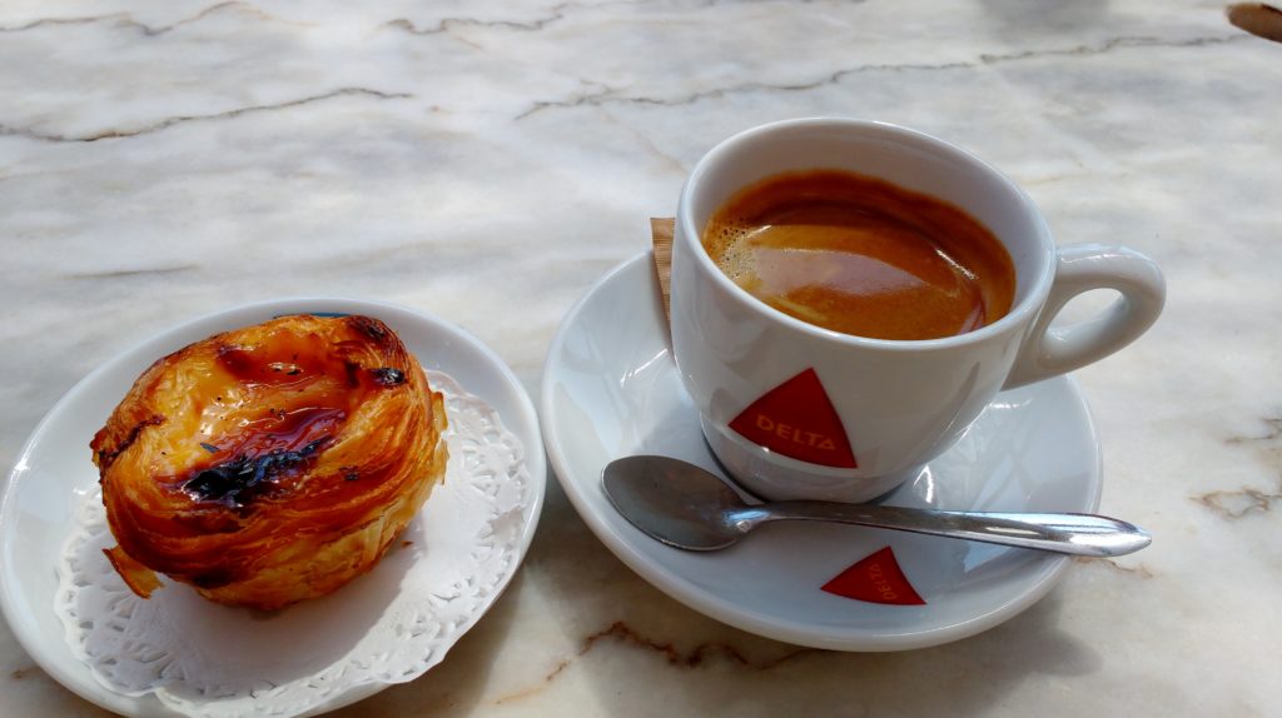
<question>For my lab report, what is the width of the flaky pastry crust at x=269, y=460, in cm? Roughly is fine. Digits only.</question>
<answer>7</answer>
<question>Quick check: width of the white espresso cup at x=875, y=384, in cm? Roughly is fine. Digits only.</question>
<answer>7</answer>
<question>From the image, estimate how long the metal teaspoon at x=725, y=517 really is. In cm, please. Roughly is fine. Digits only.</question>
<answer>11</answer>
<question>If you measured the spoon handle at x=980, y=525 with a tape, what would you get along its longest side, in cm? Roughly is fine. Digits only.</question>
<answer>8</answer>
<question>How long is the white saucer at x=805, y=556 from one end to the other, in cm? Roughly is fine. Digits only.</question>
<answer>12</answer>
